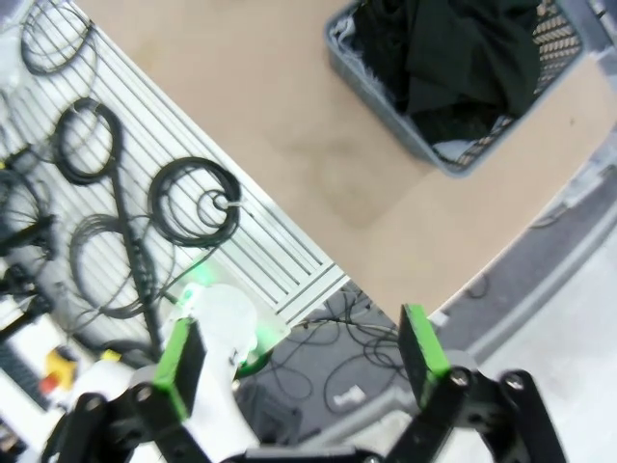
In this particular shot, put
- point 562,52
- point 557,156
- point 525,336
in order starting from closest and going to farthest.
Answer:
point 562,52 → point 557,156 → point 525,336

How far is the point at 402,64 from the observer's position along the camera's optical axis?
0.306 m

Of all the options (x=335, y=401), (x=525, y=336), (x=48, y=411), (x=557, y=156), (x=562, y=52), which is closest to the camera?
(x=562, y=52)

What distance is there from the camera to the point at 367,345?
155.0cm

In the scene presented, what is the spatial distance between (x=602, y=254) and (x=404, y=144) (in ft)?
5.184

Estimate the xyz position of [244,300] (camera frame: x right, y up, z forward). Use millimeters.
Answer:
(-124, -111, 662)

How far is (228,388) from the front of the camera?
0.457 m

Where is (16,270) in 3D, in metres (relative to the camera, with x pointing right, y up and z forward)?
(-0.698, -0.067, 0.627)

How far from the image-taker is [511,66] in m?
0.282

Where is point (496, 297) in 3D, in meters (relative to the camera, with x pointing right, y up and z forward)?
(0.882, -0.259, 1.479)

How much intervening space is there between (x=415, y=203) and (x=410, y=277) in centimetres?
11.3

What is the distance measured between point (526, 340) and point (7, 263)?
6.399ft

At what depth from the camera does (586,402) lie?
900 millimetres

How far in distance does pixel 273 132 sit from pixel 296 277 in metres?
0.300

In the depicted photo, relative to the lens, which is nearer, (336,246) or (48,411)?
(336,246)

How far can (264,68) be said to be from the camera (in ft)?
1.439

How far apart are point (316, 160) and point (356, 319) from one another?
3.773 ft

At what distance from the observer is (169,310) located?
645mm

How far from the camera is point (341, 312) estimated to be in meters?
1.503

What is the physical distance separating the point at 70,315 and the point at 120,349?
0.147 metres

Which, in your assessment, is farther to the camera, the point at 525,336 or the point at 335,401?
the point at 335,401

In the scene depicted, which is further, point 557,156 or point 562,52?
point 557,156

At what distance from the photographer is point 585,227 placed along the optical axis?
1.381 m
